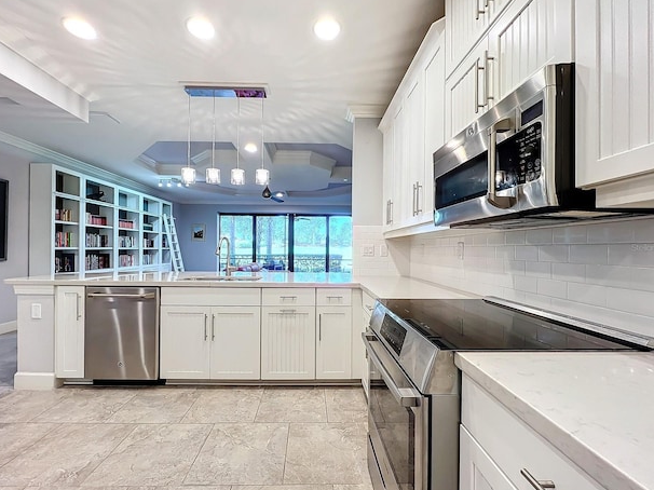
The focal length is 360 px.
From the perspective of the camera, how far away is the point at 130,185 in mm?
7054

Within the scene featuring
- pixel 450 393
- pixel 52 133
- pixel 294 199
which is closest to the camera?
pixel 450 393

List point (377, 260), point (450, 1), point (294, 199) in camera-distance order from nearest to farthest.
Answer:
point (450, 1) < point (377, 260) < point (294, 199)

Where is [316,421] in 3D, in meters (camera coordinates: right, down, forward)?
(-0.07, 1.15, 2.34)

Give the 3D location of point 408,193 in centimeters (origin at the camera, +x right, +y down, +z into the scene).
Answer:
(55, -34, 243)

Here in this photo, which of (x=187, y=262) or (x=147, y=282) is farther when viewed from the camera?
(x=187, y=262)

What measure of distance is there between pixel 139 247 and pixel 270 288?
5405 millimetres

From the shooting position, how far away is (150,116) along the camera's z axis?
3656mm

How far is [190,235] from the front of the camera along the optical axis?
9314mm

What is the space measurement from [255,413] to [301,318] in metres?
0.78

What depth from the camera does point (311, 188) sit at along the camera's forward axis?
290 inches

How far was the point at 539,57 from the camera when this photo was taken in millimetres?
1031

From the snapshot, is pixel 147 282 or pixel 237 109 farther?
pixel 237 109

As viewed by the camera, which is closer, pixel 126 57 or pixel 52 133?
pixel 126 57

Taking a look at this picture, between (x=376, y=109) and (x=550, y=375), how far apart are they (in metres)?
2.96

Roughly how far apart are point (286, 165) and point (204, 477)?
15.2ft

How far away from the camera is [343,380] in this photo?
292 cm

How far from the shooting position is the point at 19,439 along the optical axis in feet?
6.93

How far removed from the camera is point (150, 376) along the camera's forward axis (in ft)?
9.41

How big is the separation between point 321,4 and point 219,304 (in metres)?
2.18

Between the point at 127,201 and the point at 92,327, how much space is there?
16.3ft

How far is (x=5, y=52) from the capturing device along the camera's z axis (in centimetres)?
249

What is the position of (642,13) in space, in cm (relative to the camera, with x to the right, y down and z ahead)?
(64, -47, 74)
